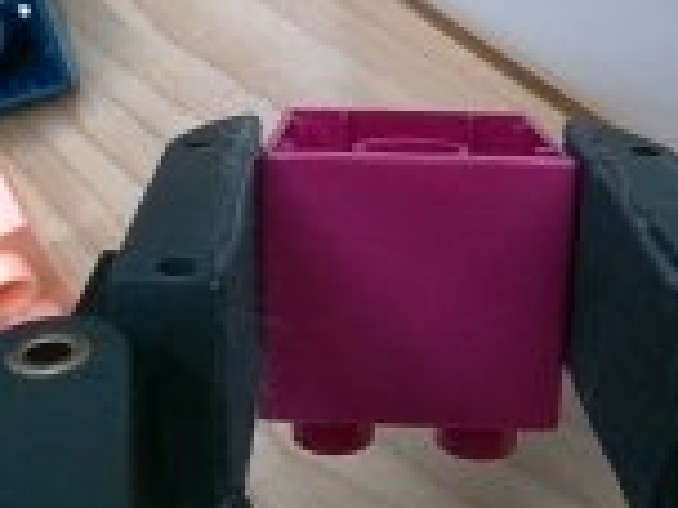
[request] Need to know how much deeper the spot at pixel (541, 60) is than the spot at pixel (434, 198). Measure in centimeters. Just the number.
[reply] 7.1
[request] How far apart are the magenta brick at (408, 260) and the spot at pixel (582, 233) in real space, point to point, in centimeters? Just the number.
[reply] 1.8
[request] From the camera's point of view, which is nearer: the spot at pixel (64, 64) or the magenta brick at (408, 260)?
[reply] magenta brick at (408, 260)
[request] Range to the spot at pixel (528, 300), in centimeters? Just the number.
[reply] 10.3
